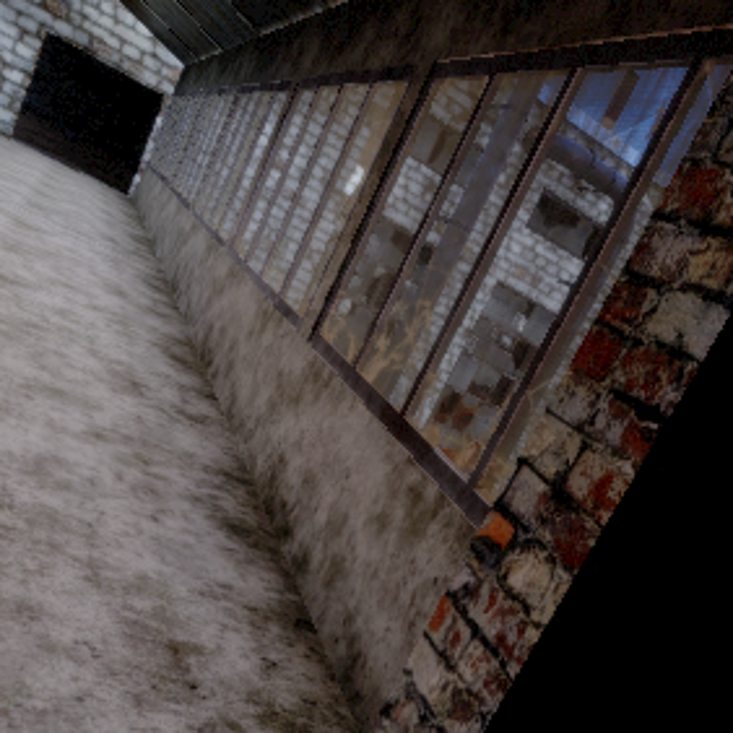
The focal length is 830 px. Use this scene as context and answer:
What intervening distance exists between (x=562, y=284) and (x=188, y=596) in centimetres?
2113

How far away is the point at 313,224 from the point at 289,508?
220 cm

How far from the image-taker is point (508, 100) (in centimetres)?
2044

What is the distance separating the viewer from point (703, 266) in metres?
1.27

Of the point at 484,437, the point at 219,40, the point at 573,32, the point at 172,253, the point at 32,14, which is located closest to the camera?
the point at 573,32

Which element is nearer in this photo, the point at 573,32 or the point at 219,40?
the point at 573,32

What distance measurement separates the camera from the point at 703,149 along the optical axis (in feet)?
4.58

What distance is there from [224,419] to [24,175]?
380 inches

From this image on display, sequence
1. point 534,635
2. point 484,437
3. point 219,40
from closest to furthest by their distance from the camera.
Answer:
point 534,635, point 219,40, point 484,437

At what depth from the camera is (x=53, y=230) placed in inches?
390

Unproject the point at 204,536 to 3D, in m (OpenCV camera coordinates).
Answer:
(-0.70, 0.76, 3.59)

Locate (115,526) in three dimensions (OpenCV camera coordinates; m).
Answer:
(-0.98, 0.65, 3.30)

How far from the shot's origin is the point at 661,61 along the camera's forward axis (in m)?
2.66

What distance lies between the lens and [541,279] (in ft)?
74.9

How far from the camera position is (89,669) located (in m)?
2.32

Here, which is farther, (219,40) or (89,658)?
(219,40)

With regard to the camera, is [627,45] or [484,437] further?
[484,437]

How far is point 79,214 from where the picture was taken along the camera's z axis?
40.7 feet

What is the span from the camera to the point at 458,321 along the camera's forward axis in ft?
10.6

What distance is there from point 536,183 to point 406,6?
17.4 meters

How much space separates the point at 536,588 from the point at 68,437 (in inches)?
125

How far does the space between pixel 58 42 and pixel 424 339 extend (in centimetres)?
2141

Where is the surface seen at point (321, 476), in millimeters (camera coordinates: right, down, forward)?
(-198, 521, 3749)
